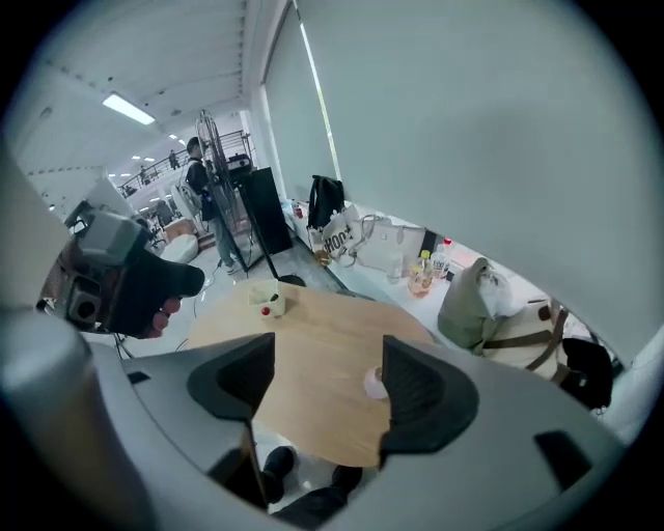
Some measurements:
the surface at (366, 234) camera depth: 807mm.
sensor-to-surface at (454, 288) distance: 478mm.
the surface at (381, 270) depth from viewpoint: 845mm.
larger camera distance the surface at (423, 128) or the surface at (250, 266): The surface at (250, 266).
deeper of the surface at (239, 307) and the surface at (353, 373): The surface at (239, 307).
